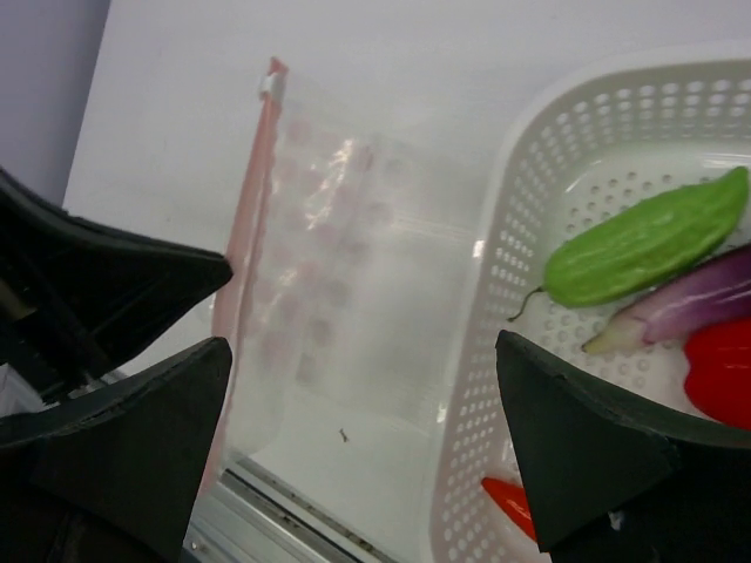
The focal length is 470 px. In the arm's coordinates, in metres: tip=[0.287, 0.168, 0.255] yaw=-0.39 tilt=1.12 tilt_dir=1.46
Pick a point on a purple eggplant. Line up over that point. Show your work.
Purple eggplant: at (712, 293)
Going straight down, the gripper lands at: (525, 353)
Gap right in the picture ≈ 0.114 m
Gap up in the picture ≈ 0.030 m
Picture right, in the arm's axes = (cos(yaw), sin(yaw)) = (cos(-0.39), sin(-0.39)) = (0.925, -0.380)
Picture up, in the arm's axes = (-sin(yaw), cos(yaw)) = (0.380, 0.925)
Move = gap right * picture right + gap up * picture up = 0.114 * (0.925, -0.380) + 0.030 * (0.380, 0.925) = (0.117, -0.016) m
New position = tip + move = (0.287, 0.168) + (0.117, -0.016) = (0.404, 0.152) m
Distance to move = sqrt(0.117^2 + (-0.016)^2) = 0.118 m
Lined up before the move (within 0.02 m)? 0.118 >= 0.02, so no
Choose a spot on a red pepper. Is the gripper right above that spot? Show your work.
Red pepper: at (509, 497)
Going straight down, the gripper lands at: (525, 353)
Gap right in the picture ≈ -0.012 m
Gap up in the picture ≈ -0.099 m
Picture right, in the arm's axes = (cos(yaw), sin(yaw)) = (cos(-0.39), sin(-0.39)) = (0.925, -0.380)
Picture up, in the arm's axes = (-sin(yaw), cos(yaw)) = (0.380, 0.925)
Move = gap right * picture right + gap up * picture up = -0.012 * (0.925, -0.380) + (-0.099) * (0.380, 0.925) = (-0.049, -0.087) m
New position = tip + move = (0.287, 0.168) + (-0.049, -0.087) = (0.238, 0.081) m
Distance to move = sqrt((-0.049)^2 + (-0.087)^2) = 0.100 m
Lined up (within 0.02 m)? 0.100 >= 0.02, so no
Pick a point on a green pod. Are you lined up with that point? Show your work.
Green pod: at (669, 231)
Going straight down, the gripper lands at: (525, 353)
Gap right in the picture ≈ 0.097 m
Gap up in the picture ≈ 0.066 m
Picture right, in the arm's axes = (cos(yaw), sin(yaw)) = (cos(-0.39), sin(-0.39)) = (0.925, -0.380)
Picture up, in the arm's axes = (-sin(yaw), cos(yaw)) = (0.380, 0.925)
Move = gap right * picture right + gap up * picture up = 0.097 * (0.925, -0.380) + 0.066 * (0.380, 0.925) = (0.115, 0.024) m
New position = tip + move = (0.287, 0.168) + (0.115, 0.024) = (0.402, 0.192) m
Distance to move = sqrt(0.115^2 + 0.024^2) = 0.117 m
Lined up (within 0.02 m)? 0.117 >= 0.02, so no
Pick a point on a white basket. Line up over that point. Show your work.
White basket: at (645, 123)
Going straight down, the gripper lands at: (525, 353)
Gap right in the picture ≈ 0.093 m
Gap up in the picture ≈ 0.140 m
Picture right, in the arm's axes = (cos(yaw), sin(yaw)) = (cos(-0.39), sin(-0.39)) = (0.925, -0.380)
Picture up, in the arm's axes = (-sin(yaw), cos(yaw)) = (0.380, 0.925)
Move = gap right * picture right + gap up * picture up = 0.093 * (0.925, -0.380) + 0.140 * (0.380, 0.925) = (0.139, 0.094) m
New position = tip + move = (0.287, 0.168) + (0.139, 0.094) = (0.426, 0.262) m
Distance to move = sqrt(0.139^2 + 0.094^2) = 0.168 m
Lined up before the move (within 0.02 m)? 0.168 >= 0.02, so no
